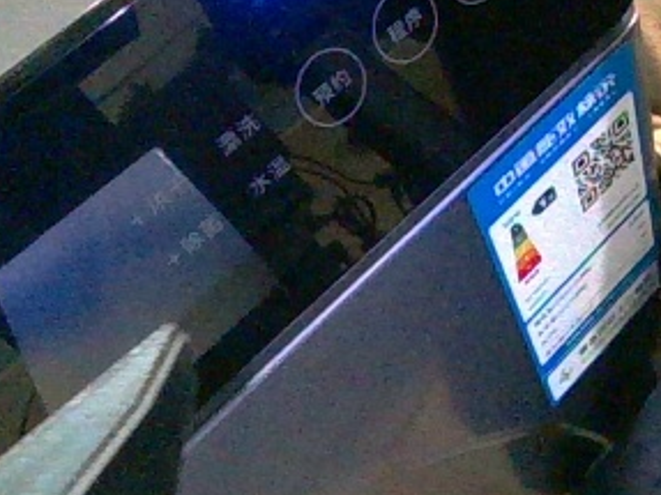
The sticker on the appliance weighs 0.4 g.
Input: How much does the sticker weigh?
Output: The sticker weighs 0.4 g.
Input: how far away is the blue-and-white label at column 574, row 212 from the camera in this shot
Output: 0.28 m
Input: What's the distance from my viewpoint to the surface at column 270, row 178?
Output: 0.21 m
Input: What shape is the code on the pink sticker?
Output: The sticker is blue and white, not pink, and its code is square.
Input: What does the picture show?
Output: A close, tilted view of an appliance with a glossy black control panel, a grey front and a blue-and-white energy label, with a pale pointed gripper finger at the lower left.
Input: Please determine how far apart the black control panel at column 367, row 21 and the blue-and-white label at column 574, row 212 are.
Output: 0.11 m
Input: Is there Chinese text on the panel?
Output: Yes, the panel has Chinese characters printed on it.
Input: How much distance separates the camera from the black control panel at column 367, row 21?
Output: 0.20 m
